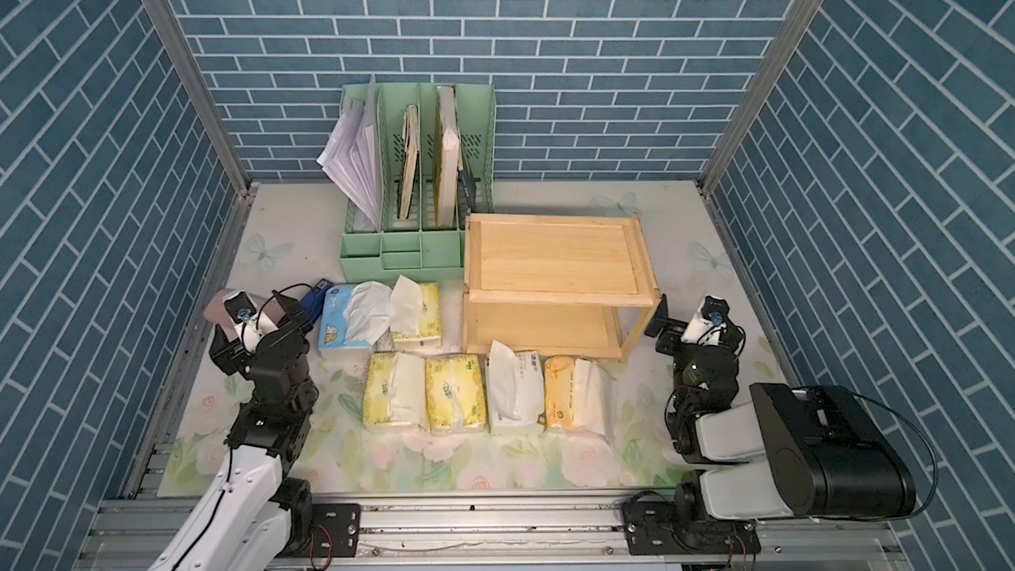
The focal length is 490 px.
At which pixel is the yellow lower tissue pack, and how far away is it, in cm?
(457, 395), 85.4 cm
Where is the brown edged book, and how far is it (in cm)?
(411, 115), 107.4 cm
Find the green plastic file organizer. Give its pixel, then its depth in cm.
(410, 242), 102.1 cm
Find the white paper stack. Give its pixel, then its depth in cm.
(351, 154), 92.3 cm
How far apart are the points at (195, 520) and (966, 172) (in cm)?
100.9
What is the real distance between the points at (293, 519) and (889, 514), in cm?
65.4
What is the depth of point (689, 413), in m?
0.715
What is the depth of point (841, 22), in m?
0.852
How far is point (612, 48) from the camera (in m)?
0.995
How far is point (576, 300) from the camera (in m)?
0.777
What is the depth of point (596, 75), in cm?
104.1
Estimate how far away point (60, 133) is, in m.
0.698
